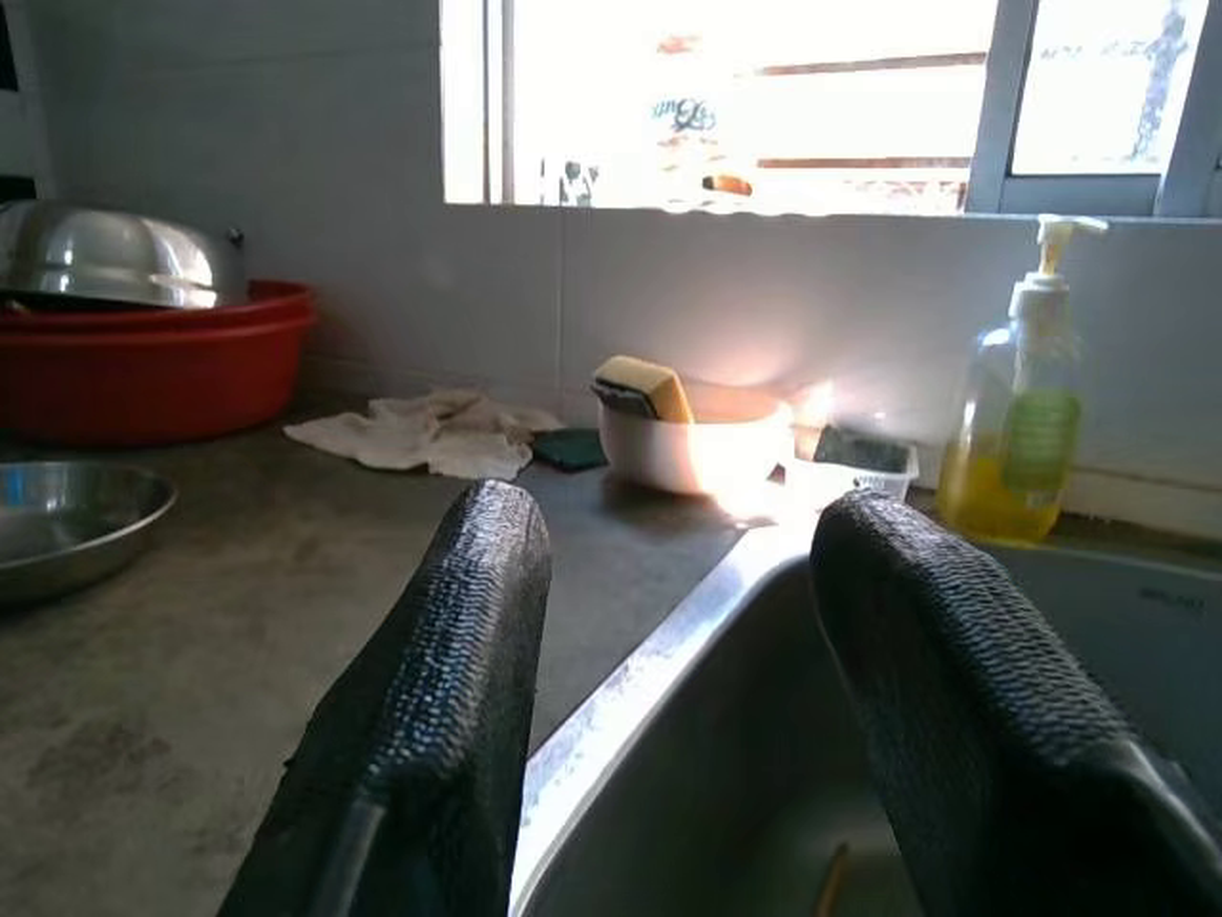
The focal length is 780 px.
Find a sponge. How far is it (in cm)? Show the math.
Pixel: (634, 386)
Edges: (639, 415), (652, 363)
Size in pixels = sqrt((652 - 639)**2 + (415 - 363)**2) = 54 px
Actual size ~ 3.6 cm
Distance = focal length * actual size / size in pixels = 780 * 3.6 / 54 = 52.0 cm
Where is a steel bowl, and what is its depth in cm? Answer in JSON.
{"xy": [65, 253], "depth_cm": 59.5}
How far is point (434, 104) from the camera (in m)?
0.716
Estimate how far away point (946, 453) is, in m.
0.505
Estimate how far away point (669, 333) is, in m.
0.634
